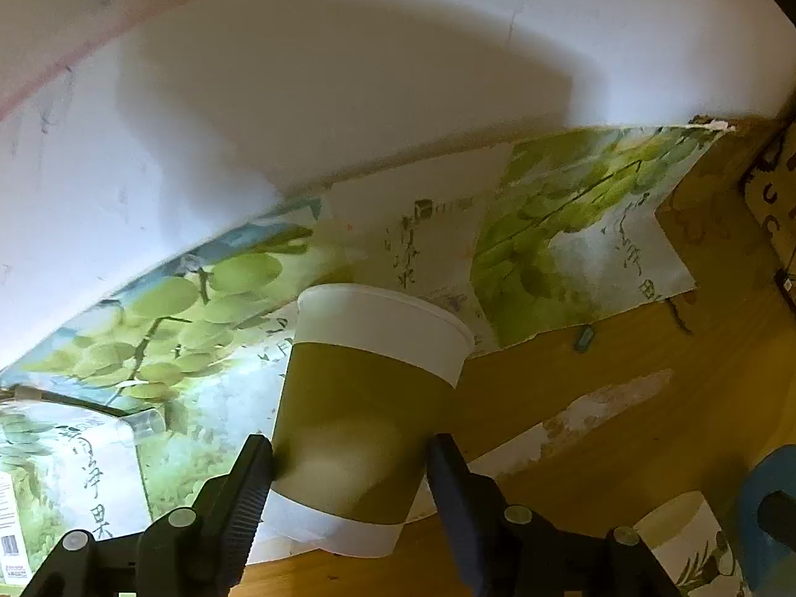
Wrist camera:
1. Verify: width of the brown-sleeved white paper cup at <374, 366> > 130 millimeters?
No
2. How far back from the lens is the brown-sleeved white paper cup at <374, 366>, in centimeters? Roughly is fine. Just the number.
11
